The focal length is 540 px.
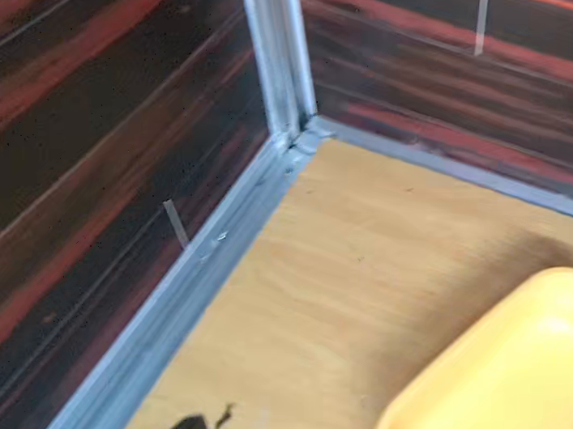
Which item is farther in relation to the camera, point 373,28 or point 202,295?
point 202,295

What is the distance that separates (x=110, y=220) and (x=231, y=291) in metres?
0.122

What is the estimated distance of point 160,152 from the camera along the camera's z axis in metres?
0.566

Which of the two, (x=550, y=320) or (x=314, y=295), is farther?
(x=314, y=295)

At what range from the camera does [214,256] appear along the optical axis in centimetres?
62.1

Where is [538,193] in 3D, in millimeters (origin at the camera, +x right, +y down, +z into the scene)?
(282, -18, 574)

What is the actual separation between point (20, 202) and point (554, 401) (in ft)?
1.453

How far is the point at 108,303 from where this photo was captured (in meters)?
0.587

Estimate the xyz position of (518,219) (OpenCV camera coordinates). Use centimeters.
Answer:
(25.5, 1.0, 57.3)

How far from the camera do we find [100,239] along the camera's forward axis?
0.549 metres

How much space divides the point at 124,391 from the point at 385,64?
36.2cm

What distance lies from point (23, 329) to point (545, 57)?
470mm

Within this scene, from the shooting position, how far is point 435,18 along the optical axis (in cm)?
47.7

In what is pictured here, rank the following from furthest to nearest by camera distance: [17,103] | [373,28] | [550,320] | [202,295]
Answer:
[202,295], [373,28], [550,320], [17,103]

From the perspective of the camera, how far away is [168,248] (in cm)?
63.0

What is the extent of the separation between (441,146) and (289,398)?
0.285 metres

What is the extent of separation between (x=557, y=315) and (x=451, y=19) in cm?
27.9

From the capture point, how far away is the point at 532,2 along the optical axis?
40.7 centimetres

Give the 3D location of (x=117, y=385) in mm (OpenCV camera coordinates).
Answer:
(-132, 135, 573)

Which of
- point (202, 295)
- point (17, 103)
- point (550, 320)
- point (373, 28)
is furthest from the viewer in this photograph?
point (202, 295)

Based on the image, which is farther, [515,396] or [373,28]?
[373,28]

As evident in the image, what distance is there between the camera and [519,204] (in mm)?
583

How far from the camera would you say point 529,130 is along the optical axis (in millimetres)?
515
